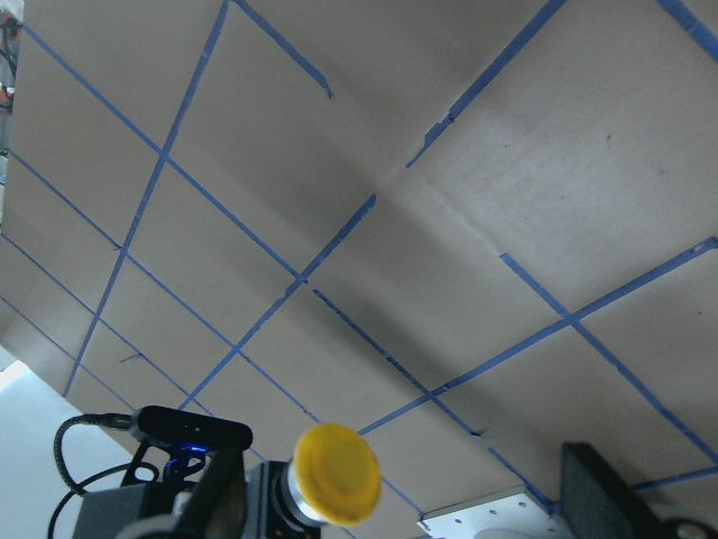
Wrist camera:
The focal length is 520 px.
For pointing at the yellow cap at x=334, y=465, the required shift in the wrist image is down.
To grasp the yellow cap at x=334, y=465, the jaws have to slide left.
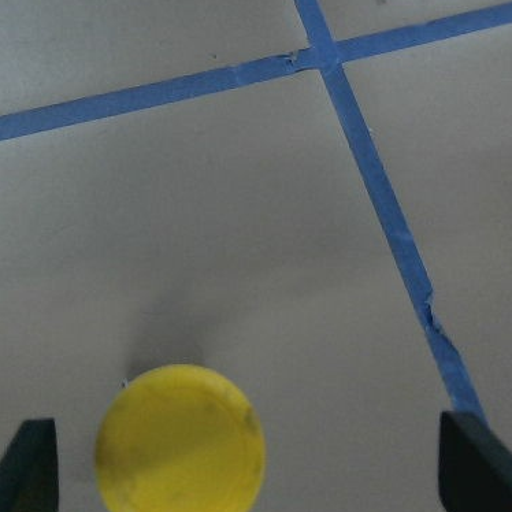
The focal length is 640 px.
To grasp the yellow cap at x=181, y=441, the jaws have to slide left.
